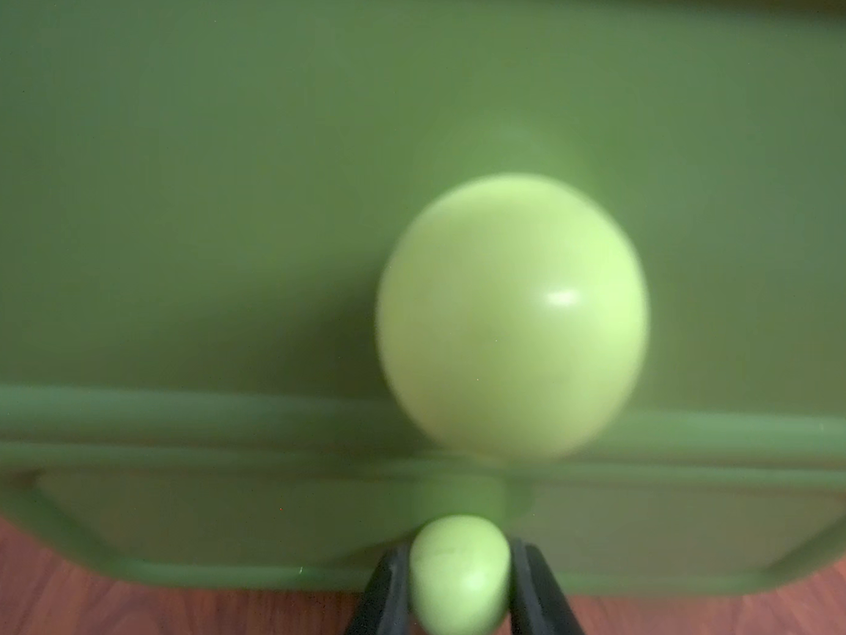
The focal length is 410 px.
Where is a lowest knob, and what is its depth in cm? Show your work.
Position in the image: (459, 593)
Edges: (411, 580), (508, 580)
Apparent span = 508 - 411 = 97 px
Physical span ~ 1.9 cm
Depth = focal length * physical span / apparent span = 410 * 1.9 / 97 = 8.0 cm
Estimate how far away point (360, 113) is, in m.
0.044
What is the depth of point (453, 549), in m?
0.080
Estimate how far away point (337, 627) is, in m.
0.113
